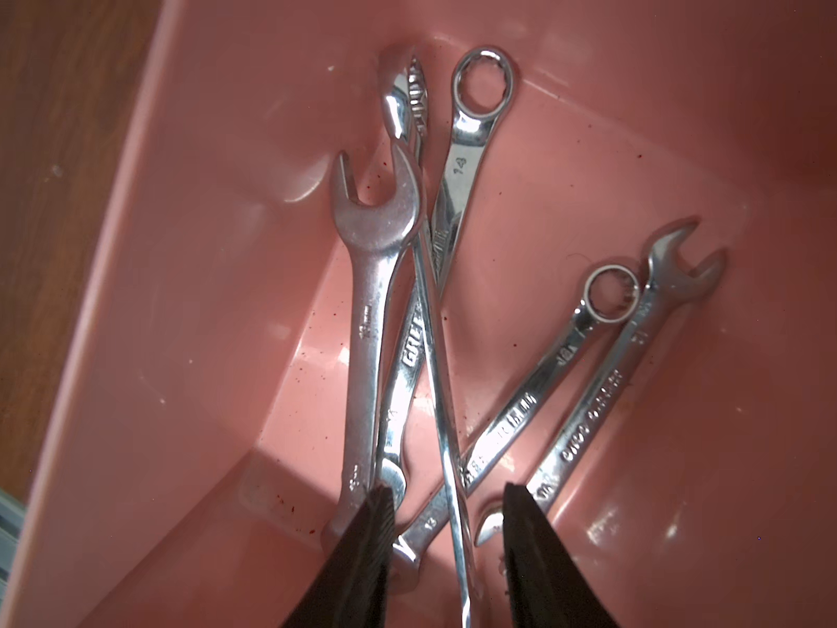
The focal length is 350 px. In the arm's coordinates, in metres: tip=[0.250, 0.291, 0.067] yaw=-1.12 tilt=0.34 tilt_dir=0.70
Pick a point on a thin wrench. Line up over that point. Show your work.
Thin wrench: pixel (439, 380)
Going straight down, the gripper lands at: (469, 422)
Error right in the picture ≈ -0.012 m
Error up in the picture ≈ 0.018 m
Picture right, in the arm's axes = (cos(yaw), sin(yaw)) = (cos(-1.12), sin(-1.12)) = (0.436, -0.900)
Picture up, in the arm's axes = (-sin(yaw), cos(yaw)) = (0.900, 0.436)
Move = error right · picture right + error up · picture up = -0.012 · (0.436, -0.900) + 0.018 · (0.900, 0.436) = (0.011, 0.019) m
New position = tip + move = (0.250, 0.291) + (0.011, 0.019) = (0.261, 0.310) m
Length of the move = √(0.011² + 0.019²) = 0.022 m
Lined up already (within 0.02 m)? 0.022 ≥ 0.02, so no
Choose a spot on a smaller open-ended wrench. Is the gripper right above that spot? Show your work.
Smaller open-ended wrench: pixel (607, 391)
Going straight down, the gripper lands at: (469, 422)
Error right in the picture ≈ 0.054 m
Error up in the picture ≈ 0.015 m
Picture right, in the arm's axes = (cos(yaw), sin(yaw)) = (cos(-1.12), sin(-1.12)) = (0.436, -0.900)
Picture up, in the arm's axes = (-sin(yaw), cos(yaw)) = (0.900, 0.436)
Move = error right · picture right + error up · picture up = 0.054 · (0.436, -0.900) + 0.015 · (0.900, 0.436) = (0.037, -0.042) m
New position = tip + move = (0.250, 0.291) + (0.037, -0.042) = (0.287, 0.249) m
Length of the move = √(0.037² + (-0.042)²) = 0.056 m
Lined up (within 0.02 m)? 0.056 ≥ 0.02, so no
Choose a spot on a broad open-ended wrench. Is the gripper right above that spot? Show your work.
Broad open-ended wrench: pixel (367, 326)
Going straight down, the gripper lands at: (469, 422)
Error right in the picture ≈ -0.038 m
Error up in the picture ≈ 0.039 m
Picture right, in the arm's axes = (cos(yaw), sin(yaw)) = (cos(-1.12), sin(-1.12)) = (0.436, -0.900)
Picture up, in the arm's axes = (-sin(yaw), cos(yaw)) = (0.900, 0.436)
Move = error right · picture right + error up · picture up = -0.038 · (0.436, -0.900) + 0.039 · (0.900, 0.436) = (0.019, 0.051) m
New position = tip + move = (0.250, 0.291) + (0.019, 0.051) = (0.269, 0.342) m
Length of the move = √(0.019² + 0.051²) = 0.054 m
Lined up (within 0.02 m)? 0.054 ≥ 0.02, so no
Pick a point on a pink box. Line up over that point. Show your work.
Pink box: pixel (155, 326)
Going straight down, the gripper lands at: (469, 422)
Error right in the picture ≈ -0.073 m
Error up in the picture ≈ 0.047 m
Picture right, in the arm's axes = (cos(yaw), sin(yaw)) = (cos(-1.12), sin(-1.12)) = (0.436, -0.900)
Picture up, in the arm's axes = (-sin(yaw), cos(yaw)) = (0.900, 0.436)
Move = error right · picture right + error up · picture up = -0.073 · (0.436, -0.900) + 0.047 · (0.900, 0.436) = (0.010, 0.086) m
New position = tip + move = (0.250, 0.291) + (0.010, 0.086) = (0.260, 0.377) m
Length of the move = √(0.010² + 0.086²) = 0.087 m
Lined up already (within 0.02 m)? 0.087 ≥ 0.02, so no
